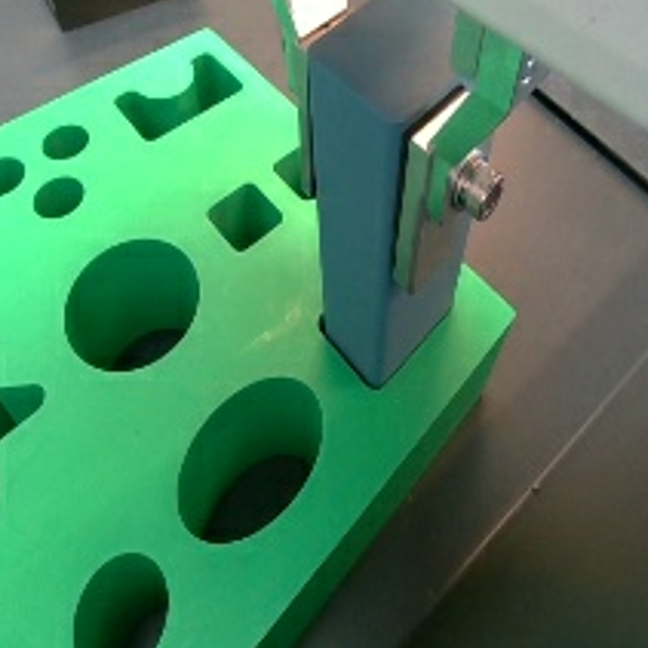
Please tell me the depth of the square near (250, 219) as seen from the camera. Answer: 244 mm
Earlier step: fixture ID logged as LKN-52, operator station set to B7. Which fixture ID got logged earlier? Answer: LKN-52
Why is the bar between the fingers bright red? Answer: It isn't red, the bar is blue-grey.
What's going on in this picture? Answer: Two gripper fingers are holding a blue-grey bar whose lower end is at an opening in a thick green board with holes of various shapes, on a dark surface.
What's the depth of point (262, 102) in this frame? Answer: 264 mm
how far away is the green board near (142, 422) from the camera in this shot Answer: 172 mm
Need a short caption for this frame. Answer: A gripper holds a blue-grey rectangular block at a hole in a green board.
